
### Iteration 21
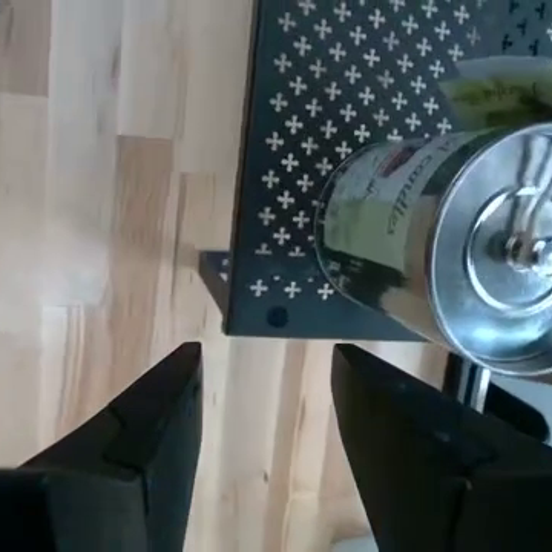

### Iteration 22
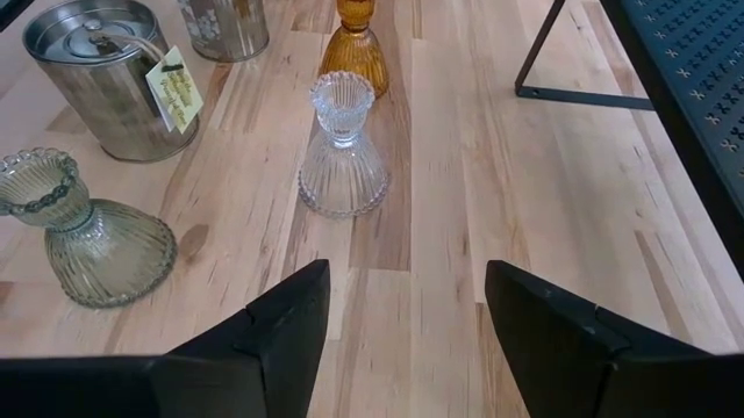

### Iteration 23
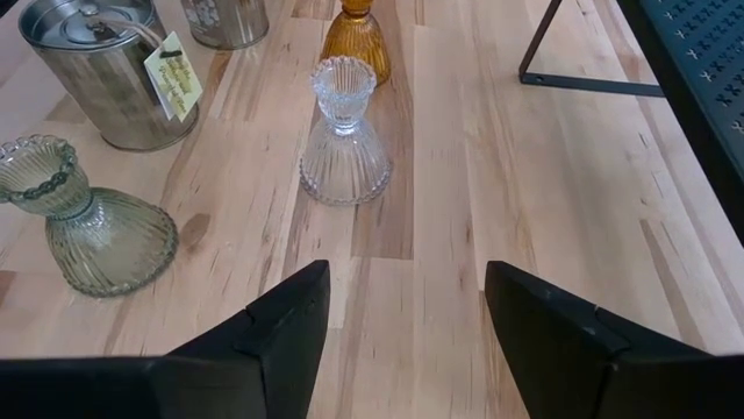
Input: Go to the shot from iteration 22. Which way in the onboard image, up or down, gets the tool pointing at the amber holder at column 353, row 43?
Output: Up
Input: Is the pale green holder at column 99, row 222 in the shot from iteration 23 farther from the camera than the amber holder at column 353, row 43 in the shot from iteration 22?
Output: No
